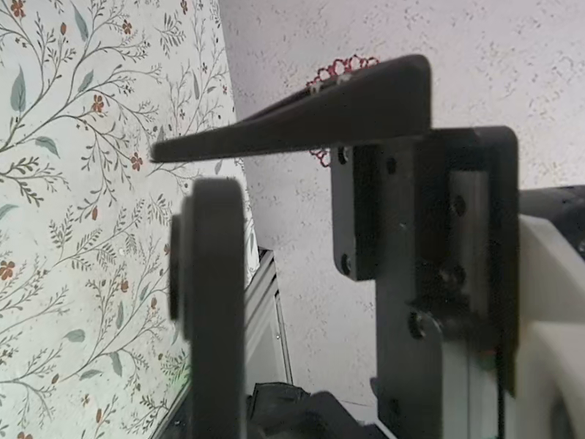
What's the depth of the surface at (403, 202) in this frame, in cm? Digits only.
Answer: 17.1
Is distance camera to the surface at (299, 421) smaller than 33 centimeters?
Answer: yes
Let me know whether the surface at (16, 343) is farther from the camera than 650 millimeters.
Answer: no
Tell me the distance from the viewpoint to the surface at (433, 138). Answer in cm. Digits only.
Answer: 16.0
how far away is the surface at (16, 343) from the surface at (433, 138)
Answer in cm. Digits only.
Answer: 32.6
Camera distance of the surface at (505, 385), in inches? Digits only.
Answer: 6.2
